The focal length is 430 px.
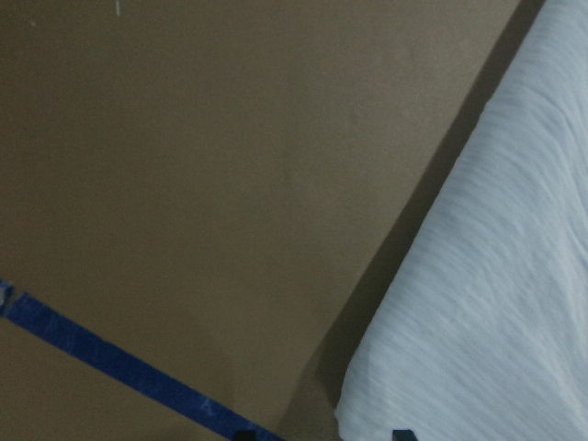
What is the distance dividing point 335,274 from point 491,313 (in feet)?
0.220

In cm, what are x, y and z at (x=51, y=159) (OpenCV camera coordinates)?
(-8.1, -2.1, 14.2)

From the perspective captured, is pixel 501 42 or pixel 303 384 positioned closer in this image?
pixel 303 384

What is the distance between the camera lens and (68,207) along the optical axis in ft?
0.473

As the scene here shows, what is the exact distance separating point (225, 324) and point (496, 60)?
0.169 meters

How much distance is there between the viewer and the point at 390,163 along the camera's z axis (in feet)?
0.598

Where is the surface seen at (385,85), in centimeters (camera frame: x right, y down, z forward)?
(3.8, -5.8, 18.0)

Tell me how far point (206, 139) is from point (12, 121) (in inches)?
2.44

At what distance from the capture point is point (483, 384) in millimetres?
176

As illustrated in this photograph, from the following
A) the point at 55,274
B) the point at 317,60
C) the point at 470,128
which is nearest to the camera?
the point at 55,274

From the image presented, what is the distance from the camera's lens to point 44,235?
14.2cm

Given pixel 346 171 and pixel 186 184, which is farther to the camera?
pixel 346 171

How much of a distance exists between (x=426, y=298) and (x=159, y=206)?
4.29 inches

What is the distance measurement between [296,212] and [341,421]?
3.27 inches

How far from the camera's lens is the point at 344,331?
17.9 centimetres

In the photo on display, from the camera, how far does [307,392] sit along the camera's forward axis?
0.175 metres

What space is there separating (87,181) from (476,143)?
158mm

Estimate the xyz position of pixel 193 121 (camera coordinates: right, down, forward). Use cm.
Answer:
(-3.7, -3.7, 15.6)

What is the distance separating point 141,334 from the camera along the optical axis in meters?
0.154

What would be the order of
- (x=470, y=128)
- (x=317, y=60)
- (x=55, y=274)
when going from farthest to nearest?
(x=470, y=128)
(x=317, y=60)
(x=55, y=274)

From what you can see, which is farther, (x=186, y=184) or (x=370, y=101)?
(x=370, y=101)

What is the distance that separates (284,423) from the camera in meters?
0.173

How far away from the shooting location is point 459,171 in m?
0.186
